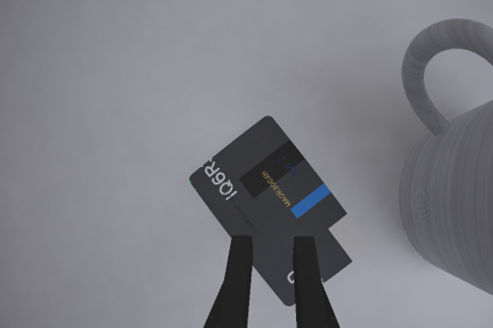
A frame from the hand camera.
Getting the TCP in line with pixel 256,83 takes 0.9 cm to the left and 4.7 cm up.
Measured against the claw, pixel 80,223 lies left.
The horizontal offset in the image from the tool tip to pixel 397,29 is 7.2 cm to the right.
Along the tool axis, the card at 277,206 sits beyond the tool tip by 3.9 cm.
